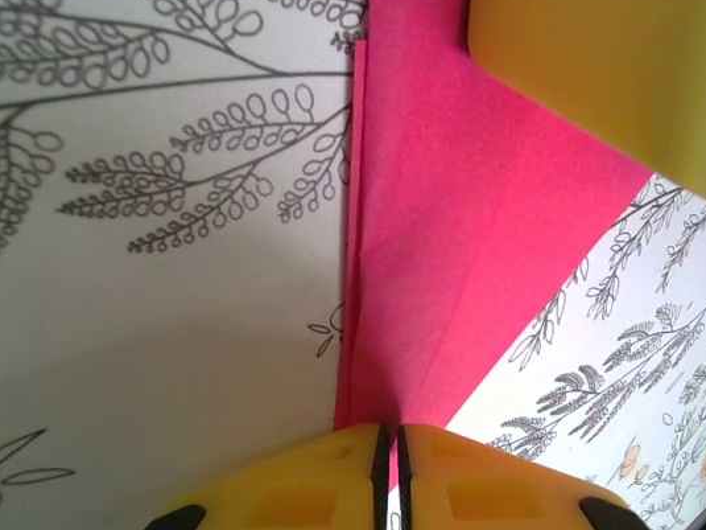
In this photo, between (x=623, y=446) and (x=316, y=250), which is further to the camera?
(x=623, y=446)

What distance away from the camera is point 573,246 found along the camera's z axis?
0.106 meters

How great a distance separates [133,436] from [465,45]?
0.070m

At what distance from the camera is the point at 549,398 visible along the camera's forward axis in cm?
12.6

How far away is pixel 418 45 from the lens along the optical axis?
0.223 ft

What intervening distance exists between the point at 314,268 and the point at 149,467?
0.035 m

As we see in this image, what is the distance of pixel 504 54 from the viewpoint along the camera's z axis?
0.065m

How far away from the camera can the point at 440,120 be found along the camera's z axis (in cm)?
7.4

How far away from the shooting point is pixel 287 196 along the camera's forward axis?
68 millimetres

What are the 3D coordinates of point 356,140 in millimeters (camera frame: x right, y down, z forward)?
(1, -17, 69)

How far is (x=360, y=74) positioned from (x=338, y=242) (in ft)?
0.076

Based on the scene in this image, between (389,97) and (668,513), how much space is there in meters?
0.253

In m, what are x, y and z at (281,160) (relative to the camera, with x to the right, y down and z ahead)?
(-0.009, -0.013, 0.065)

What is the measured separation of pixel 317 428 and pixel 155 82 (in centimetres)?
5.8

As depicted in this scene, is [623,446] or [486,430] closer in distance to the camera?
[486,430]

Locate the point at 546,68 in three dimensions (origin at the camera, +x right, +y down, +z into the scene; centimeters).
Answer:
(2.3, -2.3, 5.9)

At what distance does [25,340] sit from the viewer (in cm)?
5.8

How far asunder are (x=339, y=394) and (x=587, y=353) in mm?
76

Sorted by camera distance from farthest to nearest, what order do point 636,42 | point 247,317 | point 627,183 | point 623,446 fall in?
1. point 623,446
2. point 627,183
3. point 247,317
4. point 636,42

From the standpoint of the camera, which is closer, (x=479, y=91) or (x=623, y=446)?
(x=479, y=91)

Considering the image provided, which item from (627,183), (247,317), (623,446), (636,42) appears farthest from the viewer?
(623,446)

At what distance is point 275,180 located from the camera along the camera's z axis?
66 mm

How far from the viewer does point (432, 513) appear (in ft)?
0.200
